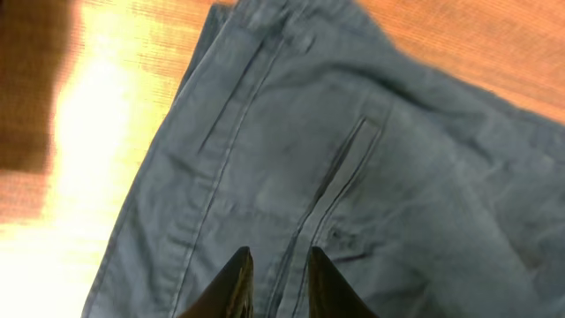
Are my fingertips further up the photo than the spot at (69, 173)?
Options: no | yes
no

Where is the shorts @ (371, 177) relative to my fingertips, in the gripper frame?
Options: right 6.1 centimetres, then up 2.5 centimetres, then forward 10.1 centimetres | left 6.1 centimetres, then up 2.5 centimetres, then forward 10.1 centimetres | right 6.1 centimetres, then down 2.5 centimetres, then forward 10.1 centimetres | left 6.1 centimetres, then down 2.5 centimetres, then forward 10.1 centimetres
right 6.1 centimetres, then down 2.5 centimetres, then forward 10.1 centimetres

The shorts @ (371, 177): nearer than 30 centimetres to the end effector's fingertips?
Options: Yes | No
Yes

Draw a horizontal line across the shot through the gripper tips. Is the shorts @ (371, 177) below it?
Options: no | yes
no

